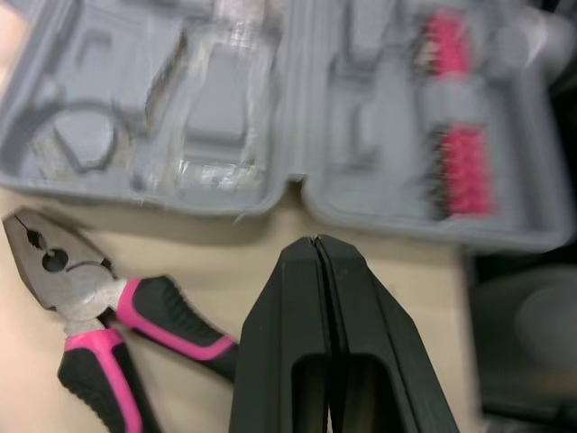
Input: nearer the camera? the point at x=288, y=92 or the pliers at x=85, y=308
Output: the pliers at x=85, y=308
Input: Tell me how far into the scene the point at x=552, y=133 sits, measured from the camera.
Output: 17.1 centimetres
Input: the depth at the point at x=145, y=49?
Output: 17.1 centimetres
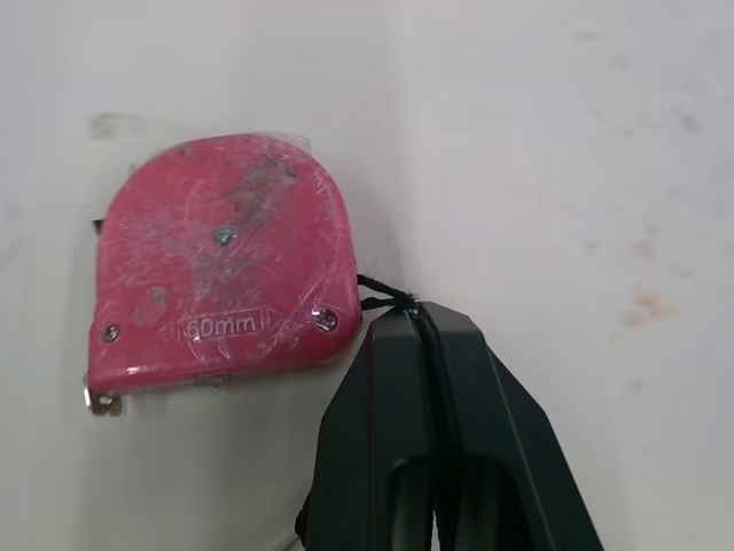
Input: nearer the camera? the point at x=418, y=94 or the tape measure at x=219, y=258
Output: the tape measure at x=219, y=258
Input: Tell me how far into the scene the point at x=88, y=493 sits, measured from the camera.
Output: 9.2 centimetres
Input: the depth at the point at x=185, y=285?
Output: 8.8 centimetres
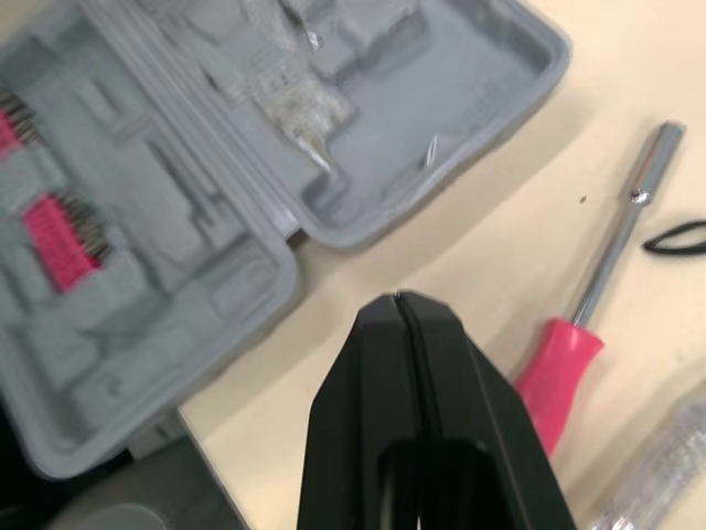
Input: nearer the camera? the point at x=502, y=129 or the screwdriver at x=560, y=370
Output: the screwdriver at x=560, y=370
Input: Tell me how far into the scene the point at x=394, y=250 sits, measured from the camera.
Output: 16.9 centimetres
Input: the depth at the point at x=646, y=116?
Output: 16.5 centimetres
